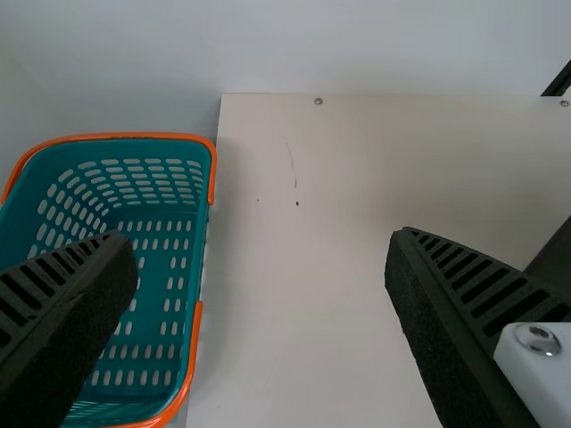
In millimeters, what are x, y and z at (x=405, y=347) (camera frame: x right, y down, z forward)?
(144, 166, 415)

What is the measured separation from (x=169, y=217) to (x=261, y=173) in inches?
7.41

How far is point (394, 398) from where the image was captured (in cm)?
38.9

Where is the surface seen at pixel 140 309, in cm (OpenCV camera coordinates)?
(-21.6, 15.1, 51.6)

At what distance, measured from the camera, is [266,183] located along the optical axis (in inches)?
20.53

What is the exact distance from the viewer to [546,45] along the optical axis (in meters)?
0.533

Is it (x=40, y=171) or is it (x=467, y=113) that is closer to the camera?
(x=40, y=171)

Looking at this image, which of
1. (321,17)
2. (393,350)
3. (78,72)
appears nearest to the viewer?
(393,350)

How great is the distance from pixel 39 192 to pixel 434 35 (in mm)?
602

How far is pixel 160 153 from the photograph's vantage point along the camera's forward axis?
524 millimetres

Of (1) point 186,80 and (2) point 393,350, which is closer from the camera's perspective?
(2) point 393,350

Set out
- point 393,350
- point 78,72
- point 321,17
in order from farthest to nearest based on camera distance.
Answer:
point 78,72 > point 321,17 > point 393,350

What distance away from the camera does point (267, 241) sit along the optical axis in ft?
1.566

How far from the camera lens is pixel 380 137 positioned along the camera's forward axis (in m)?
0.565

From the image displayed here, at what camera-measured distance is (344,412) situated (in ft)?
1.254

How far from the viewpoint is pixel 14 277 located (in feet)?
0.270

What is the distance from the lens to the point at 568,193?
520 millimetres

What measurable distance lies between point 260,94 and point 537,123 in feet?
1.557

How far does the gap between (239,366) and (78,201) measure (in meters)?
0.352

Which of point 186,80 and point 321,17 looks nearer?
point 321,17

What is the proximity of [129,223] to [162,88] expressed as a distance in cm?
24.1

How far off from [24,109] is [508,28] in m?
0.796

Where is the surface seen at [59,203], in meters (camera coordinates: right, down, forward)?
(-0.324, -0.007, 0.494)
